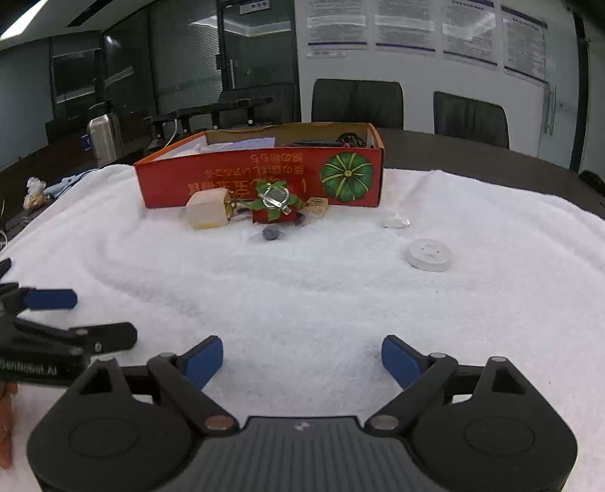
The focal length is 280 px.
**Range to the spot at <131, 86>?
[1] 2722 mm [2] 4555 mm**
[1]

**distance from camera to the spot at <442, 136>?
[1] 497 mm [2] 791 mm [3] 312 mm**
[2]

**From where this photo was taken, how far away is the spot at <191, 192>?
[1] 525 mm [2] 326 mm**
[2]

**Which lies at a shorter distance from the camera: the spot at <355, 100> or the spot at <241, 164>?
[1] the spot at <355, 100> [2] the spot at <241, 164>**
[2]

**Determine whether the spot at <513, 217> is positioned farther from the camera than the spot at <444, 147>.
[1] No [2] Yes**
[1]

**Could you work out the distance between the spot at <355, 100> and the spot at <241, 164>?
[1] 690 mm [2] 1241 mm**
[2]

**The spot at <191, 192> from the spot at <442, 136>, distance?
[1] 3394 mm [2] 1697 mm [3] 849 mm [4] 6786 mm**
[3]

